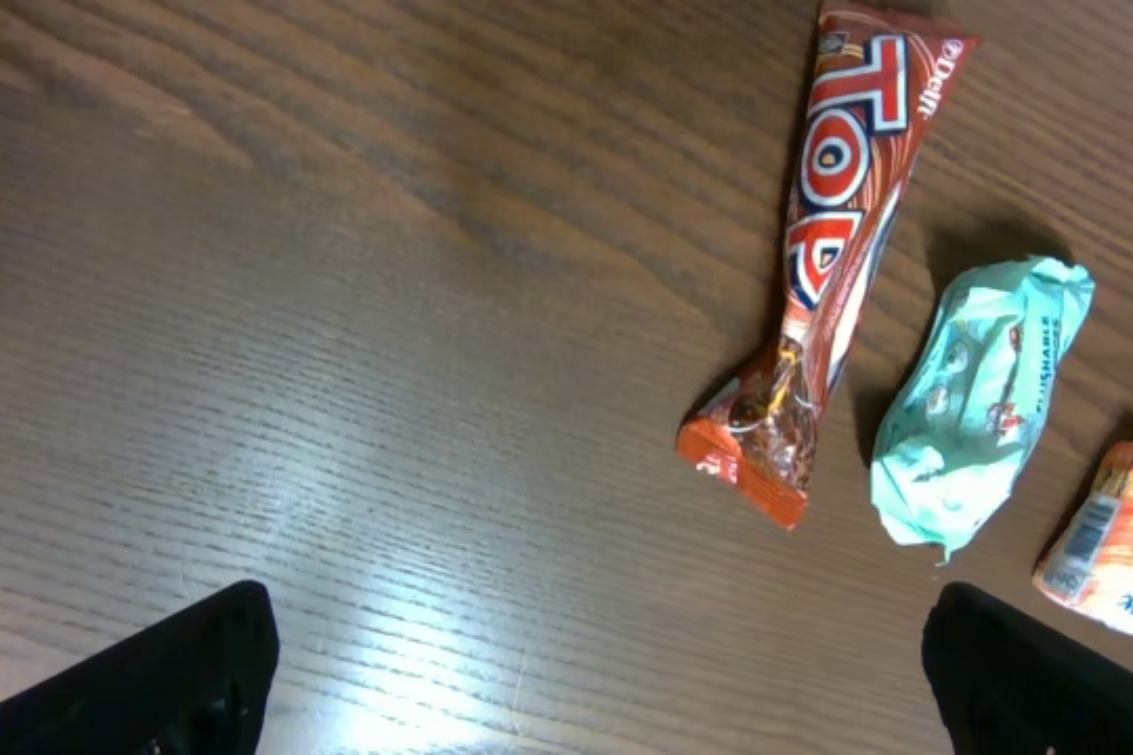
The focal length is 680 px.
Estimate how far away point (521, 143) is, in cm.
22.7
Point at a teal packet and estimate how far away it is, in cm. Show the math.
Position in the image: (959, 433)
Opposite edges: (906, 544), (1042, 258)
Span in pixels = √((1042 − 906)² + (544 − 258)²) = 317 px
Actual span ≈ 11.3 cm
Depth = focal length × actual span ÷ span in pixels = 680 × 11.3 ÷ 317 = 24.2 cm
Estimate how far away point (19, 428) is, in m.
0.217
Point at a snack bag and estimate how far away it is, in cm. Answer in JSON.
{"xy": [1127, 565], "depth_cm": 27.7}
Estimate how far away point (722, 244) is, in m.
0.246
